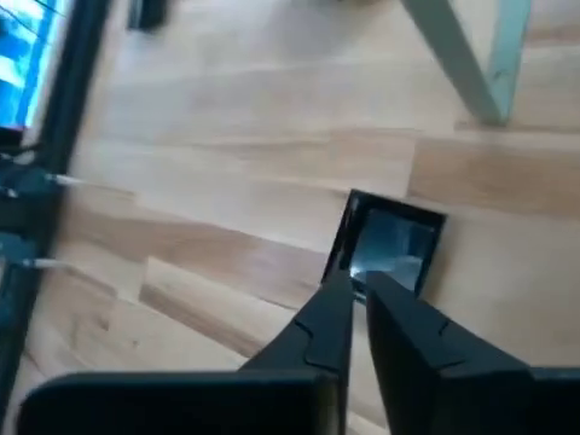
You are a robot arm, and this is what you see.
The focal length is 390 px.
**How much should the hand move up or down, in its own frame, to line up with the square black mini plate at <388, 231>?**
down by 1.3 inches

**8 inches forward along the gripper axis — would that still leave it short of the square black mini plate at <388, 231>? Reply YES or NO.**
NO

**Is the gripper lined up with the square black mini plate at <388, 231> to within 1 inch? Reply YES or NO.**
NO

